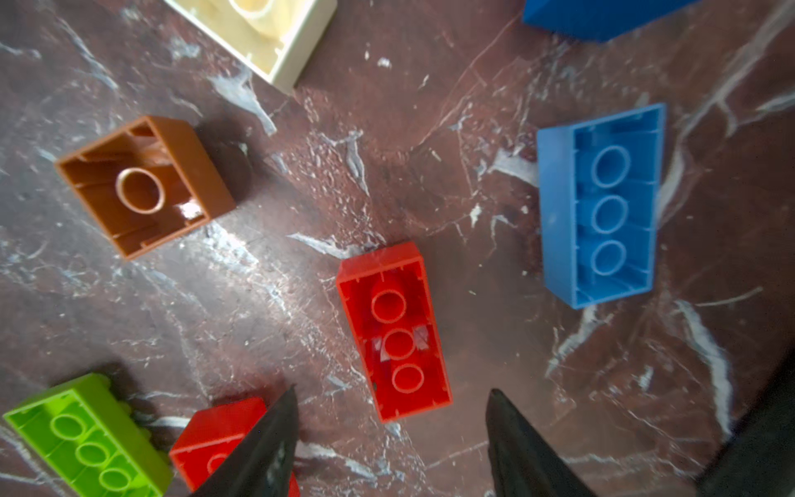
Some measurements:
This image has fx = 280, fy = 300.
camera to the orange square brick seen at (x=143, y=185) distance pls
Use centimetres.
Roughly 9.1 cm.
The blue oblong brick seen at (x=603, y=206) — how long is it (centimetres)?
Estimated 6.4 cm.
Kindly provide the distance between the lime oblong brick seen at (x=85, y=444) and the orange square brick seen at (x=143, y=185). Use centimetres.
Just about 12.0 cm.
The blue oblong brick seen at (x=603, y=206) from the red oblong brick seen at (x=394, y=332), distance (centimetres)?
About 9.1 cm apart.
